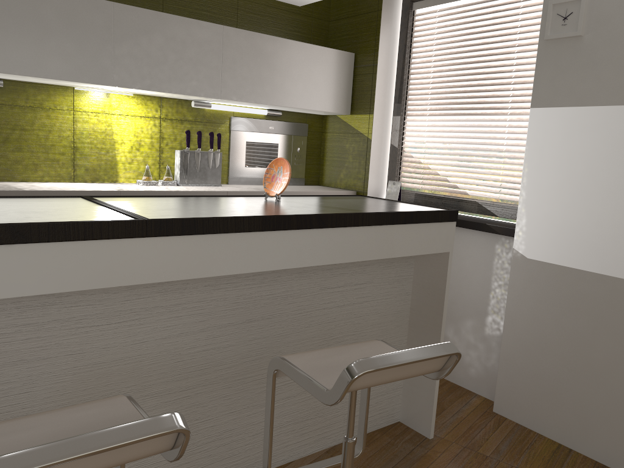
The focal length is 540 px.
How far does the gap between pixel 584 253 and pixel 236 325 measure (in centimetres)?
167

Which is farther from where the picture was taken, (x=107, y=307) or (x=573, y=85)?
(x=573, y=85)

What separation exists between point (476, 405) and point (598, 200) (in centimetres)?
131

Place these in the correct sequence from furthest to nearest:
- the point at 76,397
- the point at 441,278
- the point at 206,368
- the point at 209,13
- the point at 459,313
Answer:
the point at 209,13 > the point at 459,313 > the point at 441,278 > the point at 206,368 > the point at 76,397

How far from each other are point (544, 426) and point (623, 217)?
3.70 ft

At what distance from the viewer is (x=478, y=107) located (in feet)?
10.9

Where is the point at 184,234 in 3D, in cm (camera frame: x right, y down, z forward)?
(-39, 0, 167)

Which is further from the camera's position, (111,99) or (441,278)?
(111,99)

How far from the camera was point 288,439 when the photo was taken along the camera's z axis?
2357mm

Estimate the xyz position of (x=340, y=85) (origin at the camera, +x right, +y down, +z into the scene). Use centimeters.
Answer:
(21, -105, 384)

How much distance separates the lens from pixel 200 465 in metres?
2.10

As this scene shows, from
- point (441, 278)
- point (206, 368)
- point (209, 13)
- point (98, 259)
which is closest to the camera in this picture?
point (98, 259)

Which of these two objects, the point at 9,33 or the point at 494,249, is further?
the point at 494,249

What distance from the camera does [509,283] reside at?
287 centimetres

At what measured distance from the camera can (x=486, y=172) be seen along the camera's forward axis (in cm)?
330

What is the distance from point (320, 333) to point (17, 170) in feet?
6.36

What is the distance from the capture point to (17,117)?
2940mm

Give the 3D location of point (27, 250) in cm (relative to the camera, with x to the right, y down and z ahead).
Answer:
(-74, 4, 141)

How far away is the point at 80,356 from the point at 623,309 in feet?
7.39

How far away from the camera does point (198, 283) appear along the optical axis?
1.97 meters

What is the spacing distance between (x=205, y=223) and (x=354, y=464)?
4.49 ft

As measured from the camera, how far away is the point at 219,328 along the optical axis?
2.05 meters

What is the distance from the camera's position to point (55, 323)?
5.52 feet
